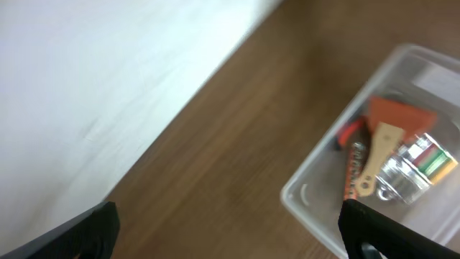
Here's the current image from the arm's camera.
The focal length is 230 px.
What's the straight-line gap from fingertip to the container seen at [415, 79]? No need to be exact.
Around 44 cm

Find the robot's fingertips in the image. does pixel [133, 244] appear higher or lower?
Lower

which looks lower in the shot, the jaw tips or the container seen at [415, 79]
The jaw tips

